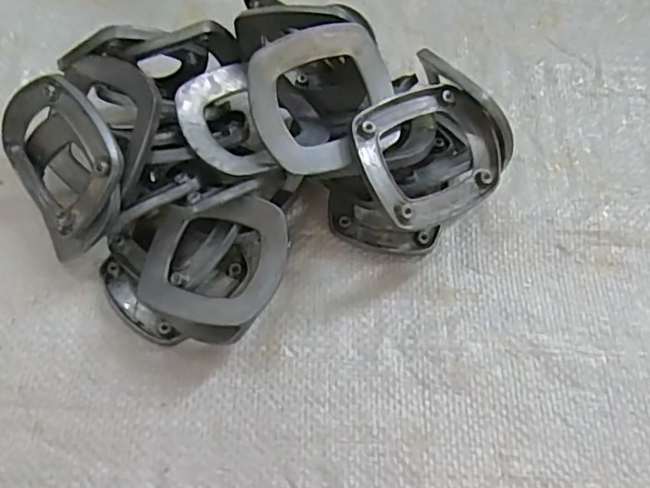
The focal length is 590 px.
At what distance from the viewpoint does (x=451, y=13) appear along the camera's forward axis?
35.6 centimetres

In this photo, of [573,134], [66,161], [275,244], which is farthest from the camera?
[573,134]

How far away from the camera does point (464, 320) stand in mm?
272

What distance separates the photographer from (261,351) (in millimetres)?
262

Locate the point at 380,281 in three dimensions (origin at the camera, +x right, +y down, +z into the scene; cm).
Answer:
(2.6, 1.8, 27.9)

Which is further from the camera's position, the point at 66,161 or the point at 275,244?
the point at 66,161

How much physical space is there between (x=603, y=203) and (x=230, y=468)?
0.219 metres

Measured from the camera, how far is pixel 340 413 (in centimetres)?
25.2

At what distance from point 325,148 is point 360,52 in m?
0.045

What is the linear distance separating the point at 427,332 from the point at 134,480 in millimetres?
138

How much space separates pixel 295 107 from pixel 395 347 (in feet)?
0.393

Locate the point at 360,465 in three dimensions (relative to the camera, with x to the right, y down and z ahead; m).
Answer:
(0.015, 0.091, 0.243)

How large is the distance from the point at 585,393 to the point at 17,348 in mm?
250

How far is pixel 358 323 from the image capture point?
0.270 meters

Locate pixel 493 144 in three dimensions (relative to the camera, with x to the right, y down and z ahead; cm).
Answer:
(7.2, -4.3, 25.4)

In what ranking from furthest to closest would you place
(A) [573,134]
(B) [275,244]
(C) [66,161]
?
(A) [573,134] > (C) [66,161] > (B) [275,244]

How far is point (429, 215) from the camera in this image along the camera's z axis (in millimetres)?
245

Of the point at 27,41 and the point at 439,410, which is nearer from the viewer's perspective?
the point at 439,410

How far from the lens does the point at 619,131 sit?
322mm

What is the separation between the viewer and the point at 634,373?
0.264 m

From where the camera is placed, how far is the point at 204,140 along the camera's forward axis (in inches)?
9.98

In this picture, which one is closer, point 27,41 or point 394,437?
point 394,437

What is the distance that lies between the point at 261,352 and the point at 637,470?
166 millimetres
